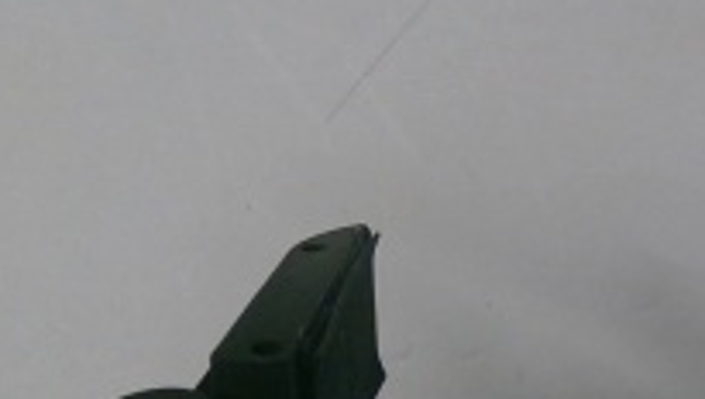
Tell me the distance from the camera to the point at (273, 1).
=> 22.7 cm or so.
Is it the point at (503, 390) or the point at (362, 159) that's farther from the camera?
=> The point at (362, 159) is the more distant one.
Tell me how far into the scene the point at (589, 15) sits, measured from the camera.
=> 19.1 cm or so.
